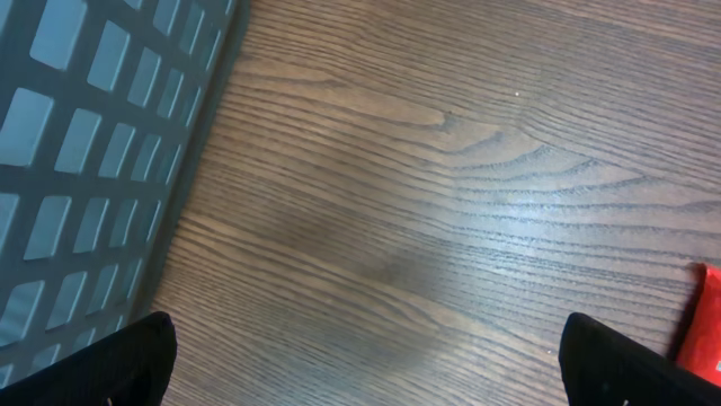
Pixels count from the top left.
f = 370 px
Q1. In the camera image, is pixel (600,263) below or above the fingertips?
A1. above

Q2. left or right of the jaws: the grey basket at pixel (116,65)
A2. left

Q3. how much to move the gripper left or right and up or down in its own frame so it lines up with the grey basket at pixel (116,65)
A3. 10.2 centimetres to the left, then 5.7 centimetres up

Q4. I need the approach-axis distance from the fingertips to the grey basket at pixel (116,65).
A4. 9.1 centimetres

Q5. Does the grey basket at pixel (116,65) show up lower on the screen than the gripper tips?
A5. no

